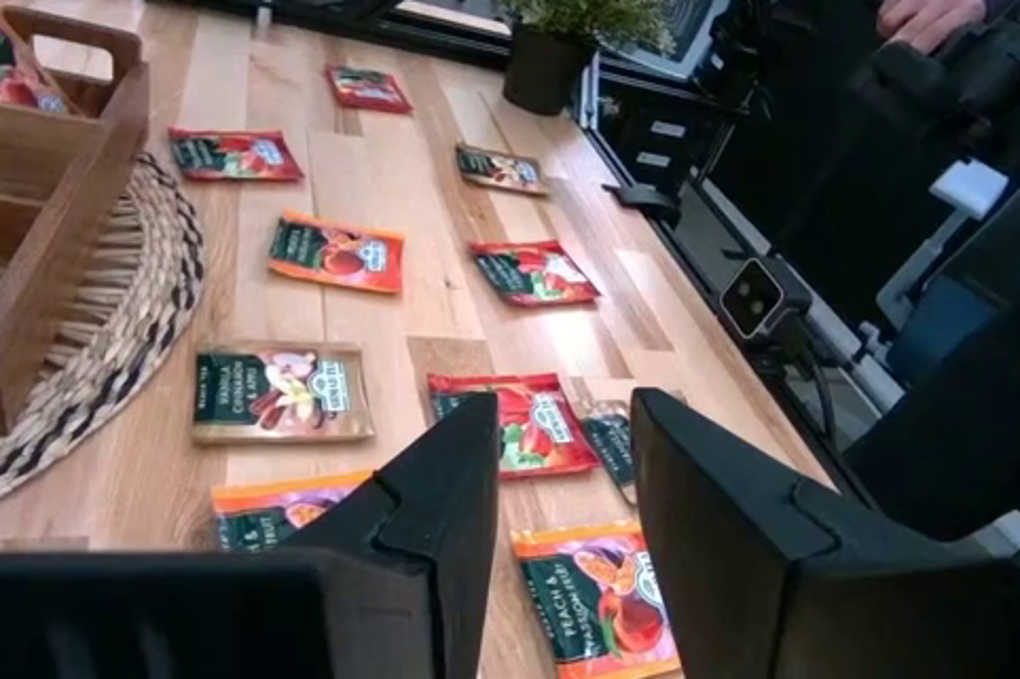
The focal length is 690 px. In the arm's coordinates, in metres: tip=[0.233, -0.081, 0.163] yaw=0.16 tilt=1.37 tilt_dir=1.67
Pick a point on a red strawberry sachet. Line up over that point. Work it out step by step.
Red strawberry sachet: at (542, 447)
Where the gripper would land: below the picture
Offset right in the picture ≈ 0.056 m
Offset up in the picture ≈ 0.164 m
Picture right, in the arm's axes = (cos(yaw), sin(yaw)) = (cos(0.16), sin(0.16)) = (0.987, 0.159)
Picture up, in the arm's axes = (-sin(yaw), cos(yaw)) = (-0.159, 0.987)
Move = offset right * picture right + offset up * picture up = 0.056 * (0.987, 0.159) + 0.164 * (-0.159, 0.987) = (0.029, 0.171) m
Target = tip + move = (0.233, -0.081) + (0.029, 0.171) = (0.262, 0.090) m
Length of the move = sqrt(0.029^2 + 0.171^2) = 0.173 m
Lined up before moving (within 0.02 m)? 0.173 >= 0.02, so no
